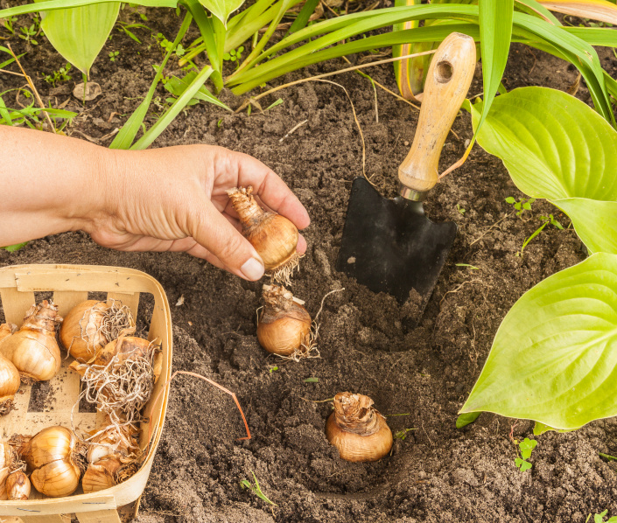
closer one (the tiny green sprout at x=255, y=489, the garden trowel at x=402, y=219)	the tiny green sprout
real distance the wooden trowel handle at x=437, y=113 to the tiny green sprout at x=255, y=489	297 mm
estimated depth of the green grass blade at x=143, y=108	560 mm
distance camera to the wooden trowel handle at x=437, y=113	506 mm
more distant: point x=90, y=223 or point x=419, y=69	point x=419, y=69
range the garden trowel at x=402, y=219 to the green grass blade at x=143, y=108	233 mm
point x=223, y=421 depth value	534 mm
